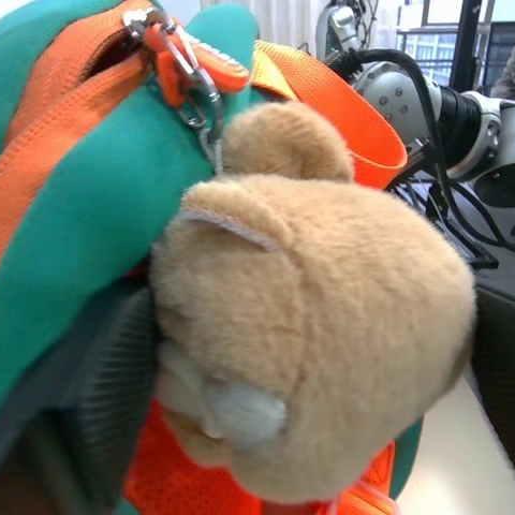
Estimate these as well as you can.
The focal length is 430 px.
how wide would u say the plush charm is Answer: 7.0 cm
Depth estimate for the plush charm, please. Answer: 7.1 cm
